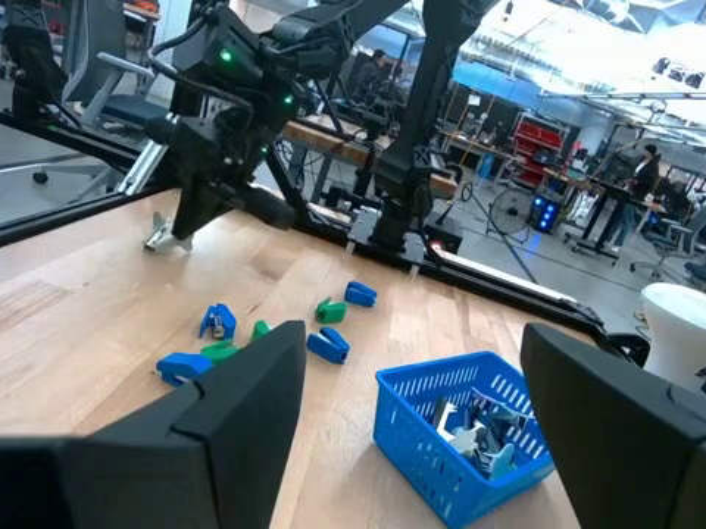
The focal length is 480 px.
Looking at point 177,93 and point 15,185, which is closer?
point 177,93

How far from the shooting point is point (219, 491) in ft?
0.208

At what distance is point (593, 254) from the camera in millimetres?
4386

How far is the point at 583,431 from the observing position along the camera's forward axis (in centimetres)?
8.0

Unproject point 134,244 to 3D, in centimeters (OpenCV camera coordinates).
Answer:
(-24.6, -2.2, 54.9)

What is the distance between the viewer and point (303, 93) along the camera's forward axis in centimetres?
50.6

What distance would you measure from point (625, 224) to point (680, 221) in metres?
0.451

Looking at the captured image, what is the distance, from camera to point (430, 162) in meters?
0.707

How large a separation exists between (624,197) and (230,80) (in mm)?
4669

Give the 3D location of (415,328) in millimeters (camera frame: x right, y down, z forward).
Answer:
(76, 78, 579)

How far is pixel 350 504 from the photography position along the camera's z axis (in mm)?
313

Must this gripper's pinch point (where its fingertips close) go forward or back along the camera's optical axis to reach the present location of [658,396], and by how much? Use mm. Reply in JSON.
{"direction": "back", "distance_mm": 41}

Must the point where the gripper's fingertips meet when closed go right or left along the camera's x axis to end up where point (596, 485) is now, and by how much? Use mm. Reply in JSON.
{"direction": "right", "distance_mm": 24}

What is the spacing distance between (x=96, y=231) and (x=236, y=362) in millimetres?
537

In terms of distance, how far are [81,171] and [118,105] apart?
69.8cm

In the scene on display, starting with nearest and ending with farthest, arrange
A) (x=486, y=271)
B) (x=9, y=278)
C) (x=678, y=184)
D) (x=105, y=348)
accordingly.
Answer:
(x=105, y=348) < (x=9, y=278) < (x=486, y=271) < (x=678, y=184)

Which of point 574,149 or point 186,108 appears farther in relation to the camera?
point 574,149

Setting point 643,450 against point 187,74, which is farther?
point 187,74

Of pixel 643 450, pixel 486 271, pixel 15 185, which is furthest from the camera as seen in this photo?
pixel 15 185

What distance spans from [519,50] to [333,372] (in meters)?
4.641

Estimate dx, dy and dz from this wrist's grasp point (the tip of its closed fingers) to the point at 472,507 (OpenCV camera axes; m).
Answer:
(0.058, 0.132, 0.181)

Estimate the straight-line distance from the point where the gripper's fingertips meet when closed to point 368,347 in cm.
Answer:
39.9

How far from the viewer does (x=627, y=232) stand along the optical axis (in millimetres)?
4381

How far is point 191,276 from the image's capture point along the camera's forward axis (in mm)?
518

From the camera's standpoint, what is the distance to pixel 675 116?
4223 mm

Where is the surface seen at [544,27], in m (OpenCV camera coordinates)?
(1.737, -2.149, 4.220)

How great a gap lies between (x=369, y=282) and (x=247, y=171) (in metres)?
0.243
